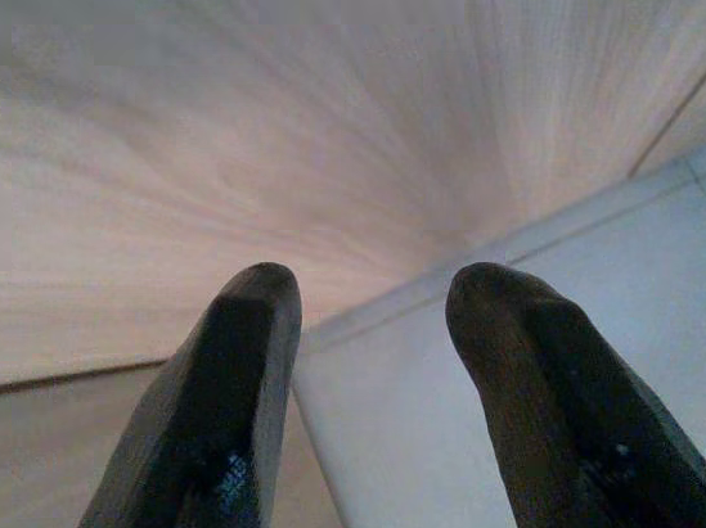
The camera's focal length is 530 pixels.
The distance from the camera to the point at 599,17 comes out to seventeen centimetres.
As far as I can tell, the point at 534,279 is nine centimetres from the camera.
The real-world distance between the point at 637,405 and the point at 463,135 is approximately eighteen centimetres.
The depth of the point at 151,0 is nine centimetres.
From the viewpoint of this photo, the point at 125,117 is twelve centimetres away.
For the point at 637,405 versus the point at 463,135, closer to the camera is the point at 637,405.
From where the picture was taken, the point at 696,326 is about sixty-one centimetres away.
